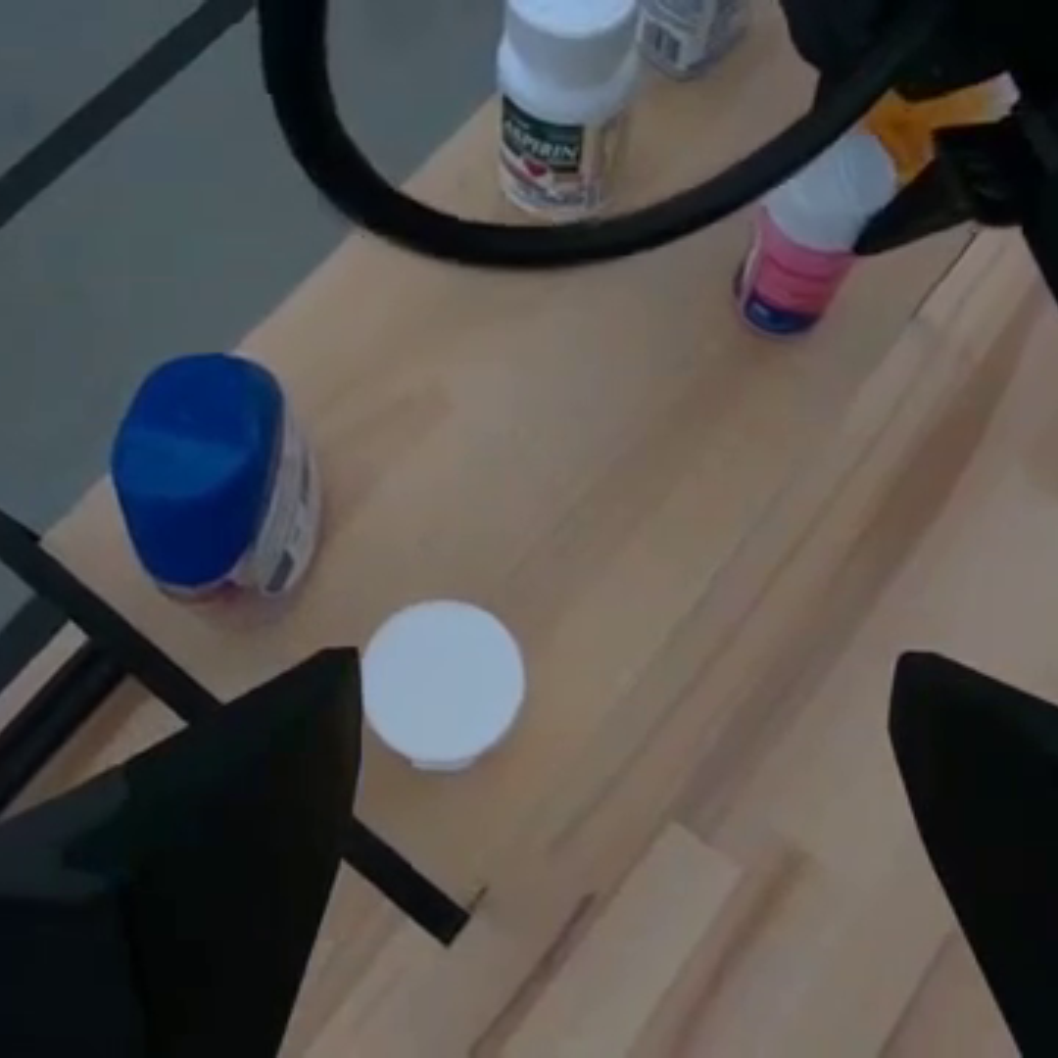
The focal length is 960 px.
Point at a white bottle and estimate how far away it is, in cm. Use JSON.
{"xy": [568, 160], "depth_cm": 35.0}
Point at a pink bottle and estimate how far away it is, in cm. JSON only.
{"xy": [818, 210], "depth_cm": 30.2}
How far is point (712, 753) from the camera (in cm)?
46.8
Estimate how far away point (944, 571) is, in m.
0.50
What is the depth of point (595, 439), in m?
0.35
